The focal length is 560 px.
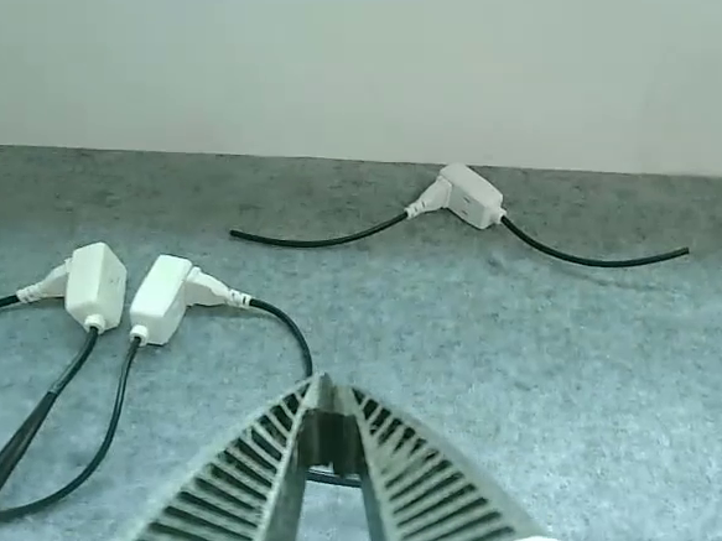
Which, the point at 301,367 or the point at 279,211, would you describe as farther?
the point at 279,211

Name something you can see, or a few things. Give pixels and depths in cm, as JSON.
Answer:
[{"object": "plain pale wall", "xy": [339, 58], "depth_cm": 39.4}]

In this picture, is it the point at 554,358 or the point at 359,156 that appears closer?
the point at 554,358

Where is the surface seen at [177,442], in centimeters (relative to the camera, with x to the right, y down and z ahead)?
(-9.3, 8.8, 28.7)

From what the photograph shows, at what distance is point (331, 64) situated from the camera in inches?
15.66

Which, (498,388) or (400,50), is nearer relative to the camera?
(498,388)

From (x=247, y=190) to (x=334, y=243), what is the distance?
0.294 feet

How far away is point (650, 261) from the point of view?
1.222 feet

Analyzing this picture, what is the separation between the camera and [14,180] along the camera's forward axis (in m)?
0.430

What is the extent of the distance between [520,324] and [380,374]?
0.094 meters

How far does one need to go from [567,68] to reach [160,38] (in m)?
0.282

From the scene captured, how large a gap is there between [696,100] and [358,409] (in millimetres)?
406

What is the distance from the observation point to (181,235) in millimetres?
390

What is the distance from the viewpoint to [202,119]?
0.434m

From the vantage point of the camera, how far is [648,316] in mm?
346

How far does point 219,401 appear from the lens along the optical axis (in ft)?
0.996

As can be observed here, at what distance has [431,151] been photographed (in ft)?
1.454

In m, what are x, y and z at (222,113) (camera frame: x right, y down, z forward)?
(-0.104, -0.119, 0.429)
